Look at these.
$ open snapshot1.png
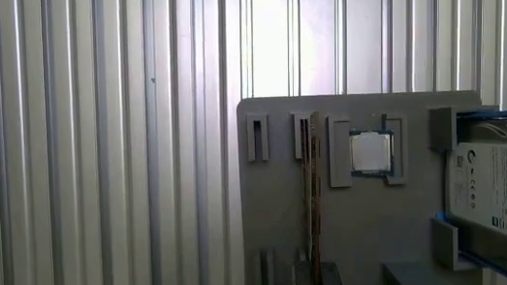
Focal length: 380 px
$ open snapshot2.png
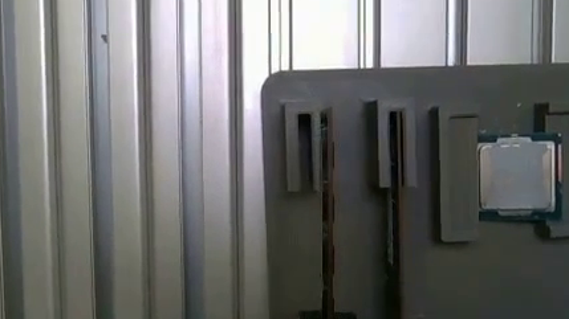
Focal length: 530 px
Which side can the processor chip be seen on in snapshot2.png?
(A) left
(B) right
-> (B) right
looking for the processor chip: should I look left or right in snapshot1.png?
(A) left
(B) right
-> (B) right
